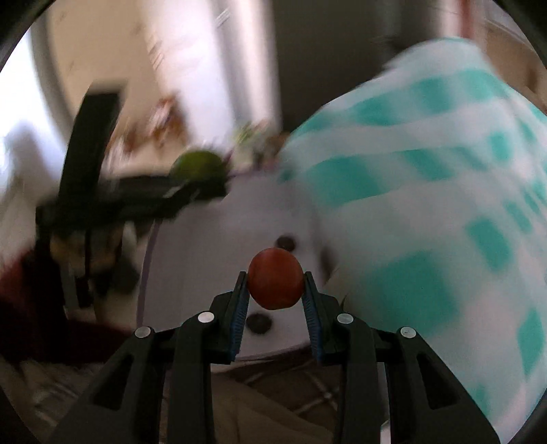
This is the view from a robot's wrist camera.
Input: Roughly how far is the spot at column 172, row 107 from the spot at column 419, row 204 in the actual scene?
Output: 86.4 inches
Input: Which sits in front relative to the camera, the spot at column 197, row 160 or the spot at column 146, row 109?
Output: the spot at column 197, row 160
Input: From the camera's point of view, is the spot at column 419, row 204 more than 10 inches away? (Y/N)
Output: N
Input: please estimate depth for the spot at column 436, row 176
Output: 7.6 inches
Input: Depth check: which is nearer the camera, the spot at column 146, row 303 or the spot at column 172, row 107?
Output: the spot at column 146, row 303
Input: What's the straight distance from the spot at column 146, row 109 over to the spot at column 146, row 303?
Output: 95.9 inches
